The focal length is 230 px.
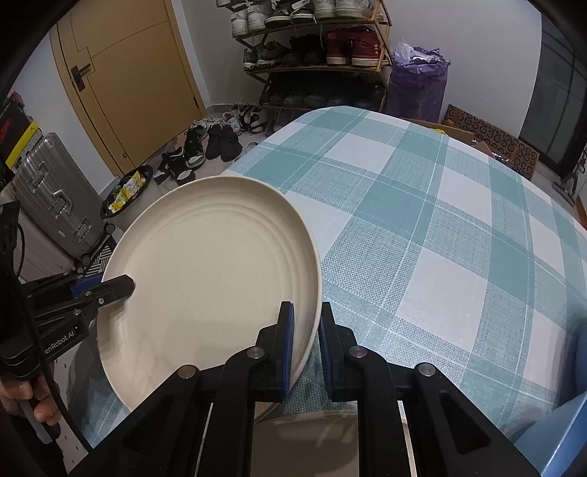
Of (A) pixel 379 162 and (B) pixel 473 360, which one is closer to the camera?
(B) pixel 473 360

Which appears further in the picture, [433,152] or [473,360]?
[433,152]

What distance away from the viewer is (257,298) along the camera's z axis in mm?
140

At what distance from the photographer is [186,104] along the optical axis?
1.344 meters

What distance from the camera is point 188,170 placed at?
1003mm

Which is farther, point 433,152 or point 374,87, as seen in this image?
point 374,87

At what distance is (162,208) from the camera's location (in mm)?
172

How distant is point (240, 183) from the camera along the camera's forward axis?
16.4 cm

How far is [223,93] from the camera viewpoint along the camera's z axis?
1380 mm

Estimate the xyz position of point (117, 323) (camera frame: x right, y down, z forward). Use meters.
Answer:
(-0.161, 0.060, 0.137)

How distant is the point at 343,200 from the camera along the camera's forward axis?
0.743 feet

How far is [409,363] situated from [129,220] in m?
0.838

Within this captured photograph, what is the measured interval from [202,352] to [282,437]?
3.00 inches

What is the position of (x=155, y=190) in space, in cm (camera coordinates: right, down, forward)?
(-53.2, -22.7, 65.9)

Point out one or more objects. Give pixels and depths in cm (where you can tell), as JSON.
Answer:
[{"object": "checked tablecloth", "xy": [440, 220], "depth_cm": 20.1}, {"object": "cream ribbed plate", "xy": [213, 264], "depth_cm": 15.6}, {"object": "silver suitcase", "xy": [51, 197]}]

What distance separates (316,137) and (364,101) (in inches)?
26.48

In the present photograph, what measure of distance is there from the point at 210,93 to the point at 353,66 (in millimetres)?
1448

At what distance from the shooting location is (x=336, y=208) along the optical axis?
0.221 metres
